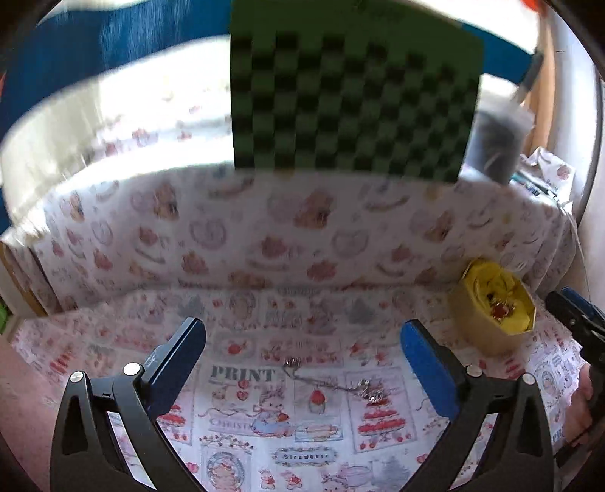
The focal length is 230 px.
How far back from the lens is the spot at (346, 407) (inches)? approximately 5.9 in
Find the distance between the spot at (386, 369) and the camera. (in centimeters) approximately 17.7 cm
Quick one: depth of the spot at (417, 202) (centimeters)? approximately 18.8 cm
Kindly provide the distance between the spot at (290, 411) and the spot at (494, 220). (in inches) approximately 11.3 in
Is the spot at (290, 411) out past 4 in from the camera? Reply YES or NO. YES
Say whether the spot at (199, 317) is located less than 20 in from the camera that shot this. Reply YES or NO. YES
